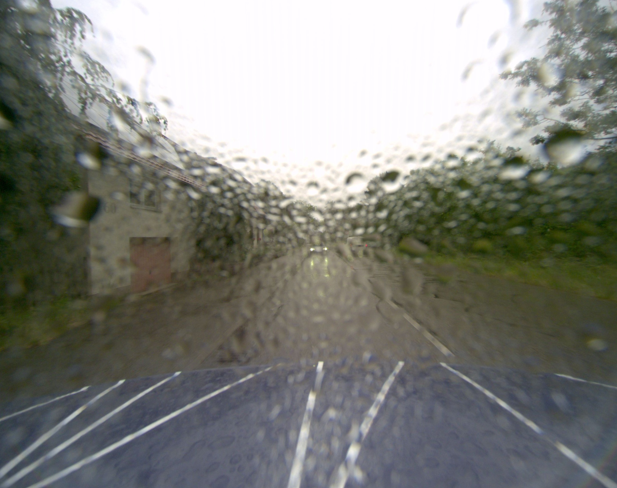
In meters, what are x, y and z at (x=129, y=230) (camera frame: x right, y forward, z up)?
(-5.51, 7.73, 0.43)

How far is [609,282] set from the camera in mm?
5287

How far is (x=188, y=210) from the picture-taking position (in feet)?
36.2

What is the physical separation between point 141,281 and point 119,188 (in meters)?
3.19

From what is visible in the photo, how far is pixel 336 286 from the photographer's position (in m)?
8.56

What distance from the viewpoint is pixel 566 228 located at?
29.7 feet

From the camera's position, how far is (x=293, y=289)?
8.40m

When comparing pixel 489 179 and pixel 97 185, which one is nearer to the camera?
pixel 97 185

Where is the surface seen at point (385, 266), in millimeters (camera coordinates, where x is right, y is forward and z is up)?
(4619, 13809, -1317)

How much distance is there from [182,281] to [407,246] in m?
16.5

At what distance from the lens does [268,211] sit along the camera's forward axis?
162ft

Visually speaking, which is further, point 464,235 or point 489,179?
point 464,235

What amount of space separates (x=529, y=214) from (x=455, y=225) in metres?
4.66

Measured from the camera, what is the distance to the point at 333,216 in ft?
234

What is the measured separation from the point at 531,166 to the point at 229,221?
13400 millimetres

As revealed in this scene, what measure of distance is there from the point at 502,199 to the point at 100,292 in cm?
1536

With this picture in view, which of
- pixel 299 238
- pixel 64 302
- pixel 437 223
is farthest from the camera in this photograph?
pixel 299 238

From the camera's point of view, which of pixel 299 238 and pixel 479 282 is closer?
pixel 479 282

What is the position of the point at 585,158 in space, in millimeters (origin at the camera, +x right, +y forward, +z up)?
(10258, 8204, 3155)

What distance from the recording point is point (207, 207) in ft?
34.2

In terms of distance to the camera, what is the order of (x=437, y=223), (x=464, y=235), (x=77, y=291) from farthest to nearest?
(x=437, y=223)
(x=464, y=235)
(x=77, y=291)

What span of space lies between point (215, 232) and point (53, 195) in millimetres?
5992

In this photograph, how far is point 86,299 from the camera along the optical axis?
640 centimetres
